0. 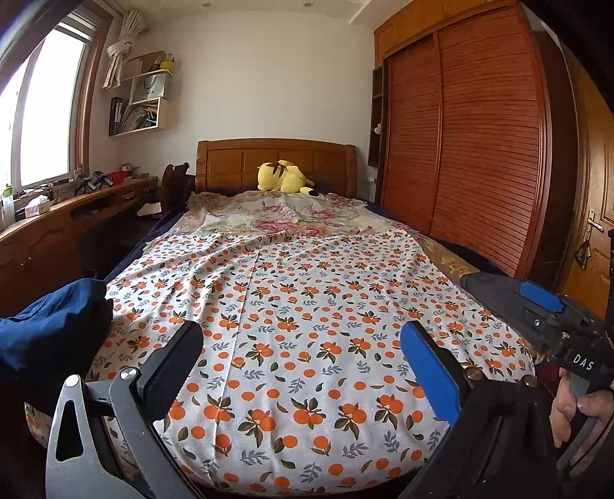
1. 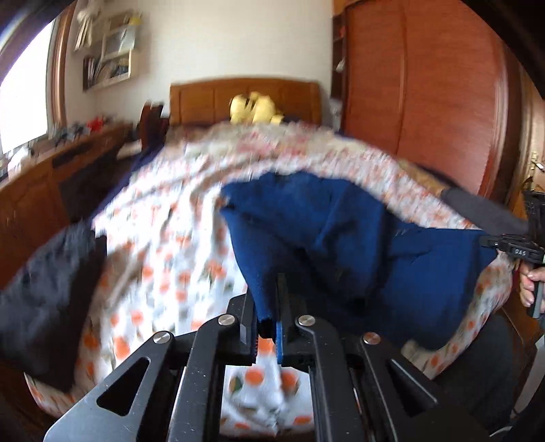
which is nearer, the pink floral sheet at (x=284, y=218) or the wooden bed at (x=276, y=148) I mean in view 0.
pink floral sheet
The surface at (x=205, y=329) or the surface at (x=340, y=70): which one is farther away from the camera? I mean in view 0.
surface at (x=340, y=70)
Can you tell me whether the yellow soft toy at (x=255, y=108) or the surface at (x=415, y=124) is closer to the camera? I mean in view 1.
surface at (x=415, y=124)
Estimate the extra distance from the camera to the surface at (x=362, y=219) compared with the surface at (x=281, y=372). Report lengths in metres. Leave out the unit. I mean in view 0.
0.94
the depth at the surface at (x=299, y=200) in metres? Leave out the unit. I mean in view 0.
1.68
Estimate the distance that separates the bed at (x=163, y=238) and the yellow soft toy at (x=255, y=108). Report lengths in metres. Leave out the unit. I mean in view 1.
1.50
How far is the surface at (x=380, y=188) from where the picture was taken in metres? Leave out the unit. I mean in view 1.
0.66
